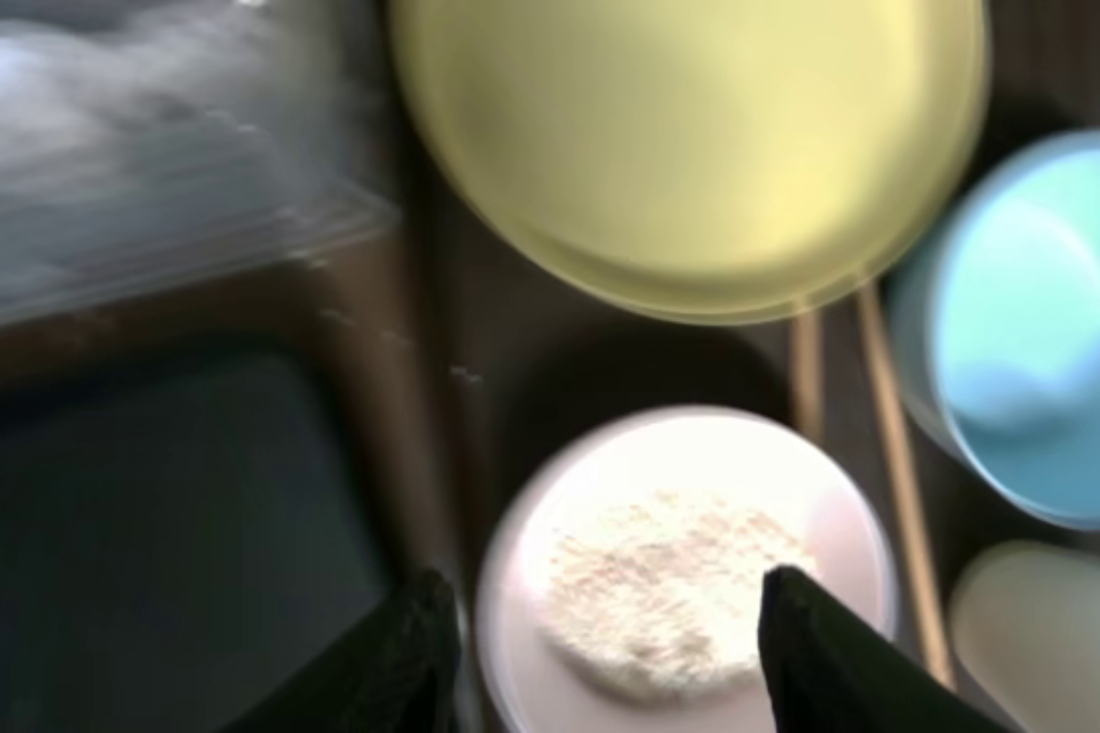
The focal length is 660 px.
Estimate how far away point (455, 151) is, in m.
0.207
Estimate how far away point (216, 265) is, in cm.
21.3
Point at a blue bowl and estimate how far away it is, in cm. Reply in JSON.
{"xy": [1070, 304], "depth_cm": 24.9}
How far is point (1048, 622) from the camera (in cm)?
20.9
